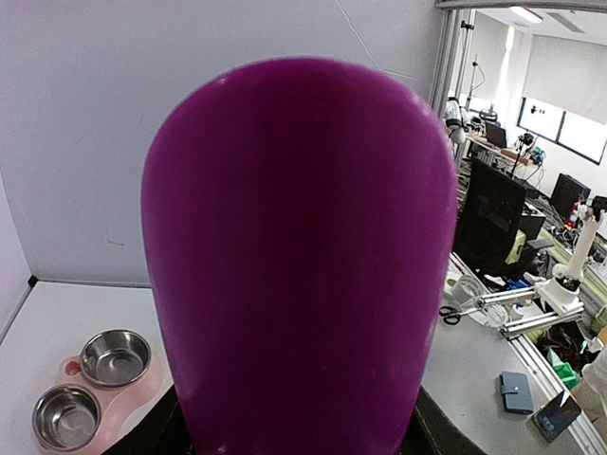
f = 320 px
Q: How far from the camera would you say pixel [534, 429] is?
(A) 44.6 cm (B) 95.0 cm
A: (A) 44.6 cm
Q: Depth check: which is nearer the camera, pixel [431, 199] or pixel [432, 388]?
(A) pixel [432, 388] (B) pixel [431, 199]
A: (B) pixel [431, 199]
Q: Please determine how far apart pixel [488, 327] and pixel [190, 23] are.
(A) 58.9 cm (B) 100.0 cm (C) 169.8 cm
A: (B) 100.0 cm
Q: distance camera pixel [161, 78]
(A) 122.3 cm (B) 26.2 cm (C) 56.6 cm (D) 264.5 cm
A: (C) 56.6 cm
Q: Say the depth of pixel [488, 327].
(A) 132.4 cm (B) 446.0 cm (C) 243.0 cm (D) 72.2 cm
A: (D) 72.2 cm
